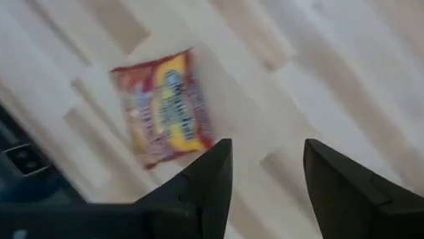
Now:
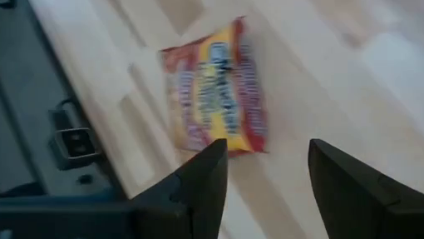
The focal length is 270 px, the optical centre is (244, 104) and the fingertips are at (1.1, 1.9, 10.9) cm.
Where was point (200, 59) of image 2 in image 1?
[157, 83]
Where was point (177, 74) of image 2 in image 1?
[135, 95]
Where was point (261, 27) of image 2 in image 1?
[202, 52]
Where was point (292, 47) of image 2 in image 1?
[227, 70]
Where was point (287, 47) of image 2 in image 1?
[223, 69]
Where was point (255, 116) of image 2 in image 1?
[204, 124]
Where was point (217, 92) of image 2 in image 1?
[175, 109]
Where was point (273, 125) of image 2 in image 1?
[216, 127]
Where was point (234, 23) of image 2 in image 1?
[184, 55]
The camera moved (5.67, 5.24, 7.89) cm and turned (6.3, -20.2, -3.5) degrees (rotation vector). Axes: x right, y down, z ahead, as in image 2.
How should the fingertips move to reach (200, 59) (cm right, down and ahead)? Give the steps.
In image 1: (157, 83)
Lens distortion: small
With the camera's turn undone = (157, 83) rotated by (-6.3, 20.2, 3.5) degrees = (256, 111)
Parallax in x = 256 - 200 = 56 px
Pixels from centre = 256 - 244 = 12 px
Depth = (focal length * move right - pixels from centre * move ahead) / parallax = (270 * 5.67 - 12 * 7.89) / 56 = (1530.9 - 94.68) / 56 = 1436.22 / 56 = 25.6 cm
Right of the camera = (x - centre x) * depth / focal length = (200 - 244) * 25.6 / 270 = -4.2 cm
Down from the camera = (y - centre y) * depth / focal length = (59 - 104) * 25.6 / 270 = -4.3 cm
From the fingertips = (right, down, depth) - fingertips = (-4.2, -4.3, 25.6) - (1.1, 1.9, 10.9) = (-5.3, -6.2, 14.7) cm
Between the fingers? no
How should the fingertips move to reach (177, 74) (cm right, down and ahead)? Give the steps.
In image 1: (135, 95)
Lens distortion: small
With the camera's turn undone = (135, 95) rotated by (-6.3, 20.2, 3.5) degrees = (235, 121)
Parallax in x = 235 - 177 = 58 px
Pixels from centre = 235 - 244 = -9 px
Depth = (focal length * move right - pixels from centre * move ahead) / parallax = (270 * 5.67 - (-9) * 7.89) / 58 = (1530.9 - (-71.01)) / 58 = 1601.91 / 58 = 27.6 cm
Right of the camera = (x - centre x) * depth / focal length = (177 - 244) * 27.6 / 270 = -6.8 cm
Down from the camera = (y - centre y) * depth / focal length = (74 - 104) * 27.6 / 270 = -3.1 cm
From the fingertips = (right, down, depth) - fingertips = (-6.8, -3.1, 27.6) - (1.1, 1.9, 10.9) = (-7.9, -5.0, 16.7) cm
Between the fingers? no
